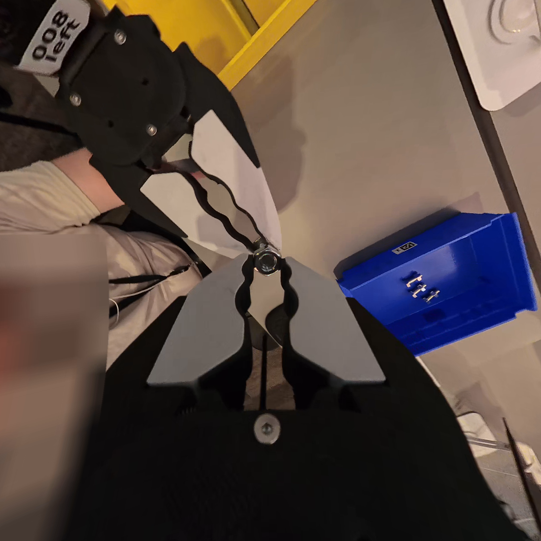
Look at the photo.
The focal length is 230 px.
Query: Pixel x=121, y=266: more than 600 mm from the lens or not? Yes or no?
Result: No
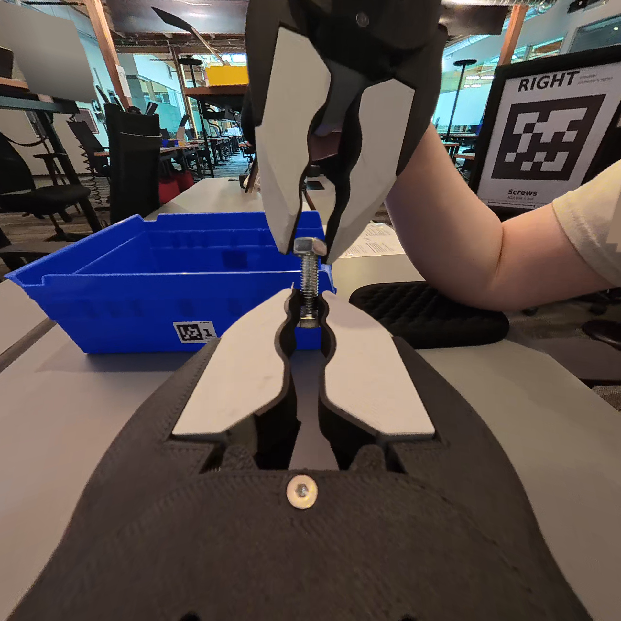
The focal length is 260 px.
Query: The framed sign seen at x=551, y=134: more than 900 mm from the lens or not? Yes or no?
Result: No
